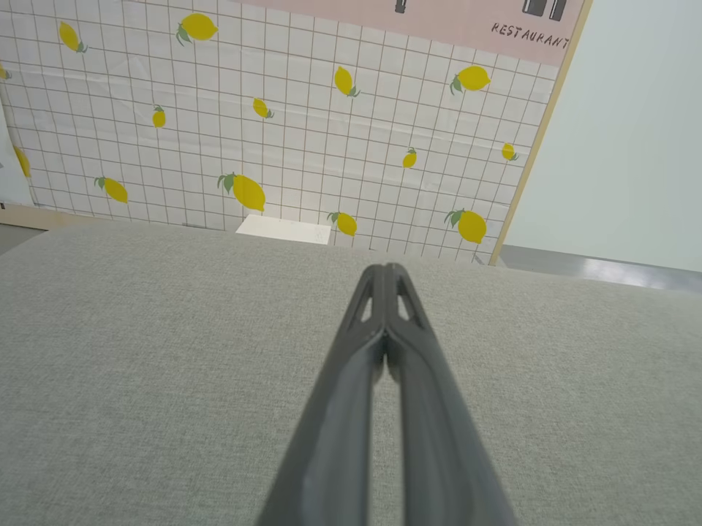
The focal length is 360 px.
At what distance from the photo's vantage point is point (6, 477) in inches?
7.26

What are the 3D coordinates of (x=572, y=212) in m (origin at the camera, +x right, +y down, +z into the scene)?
(0.697, -0.161, 1.076)

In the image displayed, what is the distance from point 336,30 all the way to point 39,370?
2.463 ft

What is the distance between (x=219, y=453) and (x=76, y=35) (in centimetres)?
93.5

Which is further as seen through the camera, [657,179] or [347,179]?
[657,179]

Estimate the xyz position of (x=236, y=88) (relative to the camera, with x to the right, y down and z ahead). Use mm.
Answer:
(-253, -388, 780)

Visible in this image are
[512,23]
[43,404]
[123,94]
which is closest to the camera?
[43,404]

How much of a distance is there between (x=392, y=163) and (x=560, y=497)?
757 mm

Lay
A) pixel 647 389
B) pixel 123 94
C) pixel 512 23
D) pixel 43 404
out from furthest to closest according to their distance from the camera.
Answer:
pixel 123 94, pixel 512 23, pixel 647 389, pixel 43 404

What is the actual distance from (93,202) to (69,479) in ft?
3.16

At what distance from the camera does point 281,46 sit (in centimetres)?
73.3

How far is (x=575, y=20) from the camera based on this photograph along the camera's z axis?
68.5 centimetres

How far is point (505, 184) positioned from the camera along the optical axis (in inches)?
34.30

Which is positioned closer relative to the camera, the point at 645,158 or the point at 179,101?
the point at 179,101

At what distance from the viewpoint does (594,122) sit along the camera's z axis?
930 mm

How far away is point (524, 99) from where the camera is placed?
76.9cm

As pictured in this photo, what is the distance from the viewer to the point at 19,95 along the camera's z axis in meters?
0.80

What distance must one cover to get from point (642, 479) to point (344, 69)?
80.3 cm

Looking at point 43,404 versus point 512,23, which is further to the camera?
point 512,23

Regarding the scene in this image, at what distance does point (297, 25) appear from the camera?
71.2 centimetres

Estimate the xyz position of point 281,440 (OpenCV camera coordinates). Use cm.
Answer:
(-4.2, 10.6, 21.7)

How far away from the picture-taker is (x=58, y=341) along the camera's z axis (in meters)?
0.26

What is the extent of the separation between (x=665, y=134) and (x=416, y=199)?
0.76 meters
